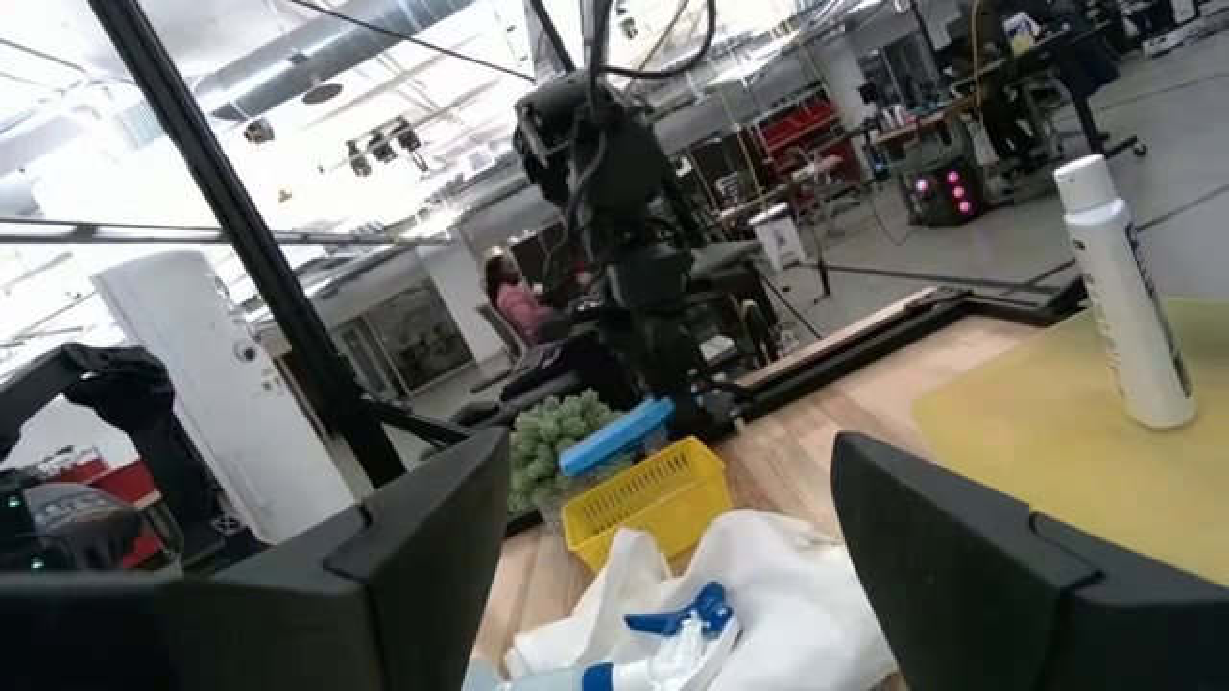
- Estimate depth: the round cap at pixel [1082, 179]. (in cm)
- 39 cm
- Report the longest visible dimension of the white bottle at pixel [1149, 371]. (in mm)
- 183 mm
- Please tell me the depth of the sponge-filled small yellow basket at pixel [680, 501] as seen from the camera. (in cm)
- 53 cm
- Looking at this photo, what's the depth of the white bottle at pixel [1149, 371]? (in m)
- 0.40 m
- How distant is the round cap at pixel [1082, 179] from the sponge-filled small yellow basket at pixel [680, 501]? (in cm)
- 36 cm
